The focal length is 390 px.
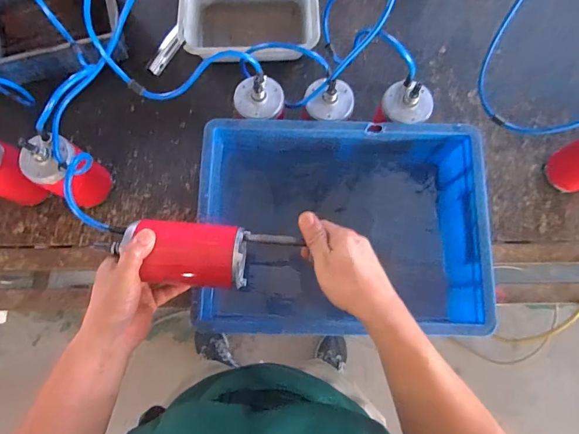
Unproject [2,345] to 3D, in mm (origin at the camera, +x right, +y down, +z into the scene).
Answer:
(-1004, 448, 1354)

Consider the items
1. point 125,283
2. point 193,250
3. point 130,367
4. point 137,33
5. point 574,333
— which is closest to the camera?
point 125,283

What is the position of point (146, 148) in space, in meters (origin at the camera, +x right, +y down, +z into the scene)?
(-0.263, -0.127, 0.712)

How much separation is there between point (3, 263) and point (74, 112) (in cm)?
29.3

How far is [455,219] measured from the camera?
598 millimetres

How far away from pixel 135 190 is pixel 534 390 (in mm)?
1451

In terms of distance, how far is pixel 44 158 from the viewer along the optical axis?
0.543 meters

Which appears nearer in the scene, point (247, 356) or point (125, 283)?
point (125, 283)

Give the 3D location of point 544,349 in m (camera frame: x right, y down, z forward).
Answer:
(0.873, 0.453, 1.327)

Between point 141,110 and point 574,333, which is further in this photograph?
point 574,333

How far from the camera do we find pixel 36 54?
26.91 inches

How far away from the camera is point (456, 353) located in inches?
56.68

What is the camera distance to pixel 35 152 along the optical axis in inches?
20.93

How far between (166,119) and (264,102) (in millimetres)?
243

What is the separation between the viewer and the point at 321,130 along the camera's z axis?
0.565 meters

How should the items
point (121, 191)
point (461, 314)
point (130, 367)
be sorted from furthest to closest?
point (130, 367) → point (121, 191) → point (461, 314)

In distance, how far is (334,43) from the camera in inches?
31.43

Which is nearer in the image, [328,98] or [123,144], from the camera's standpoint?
[328,98]

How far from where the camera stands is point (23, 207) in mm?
662

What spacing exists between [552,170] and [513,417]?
1075mm

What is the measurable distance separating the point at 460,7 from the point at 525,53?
15.3 centimetres

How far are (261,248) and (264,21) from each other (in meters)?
0.450

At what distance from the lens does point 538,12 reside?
0.745 meters
